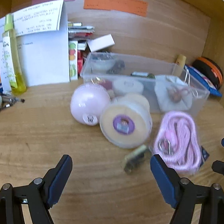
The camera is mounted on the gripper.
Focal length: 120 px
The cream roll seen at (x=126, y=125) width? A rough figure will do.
Probably around 7 cm.
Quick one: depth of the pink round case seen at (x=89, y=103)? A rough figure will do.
About 16 cm.
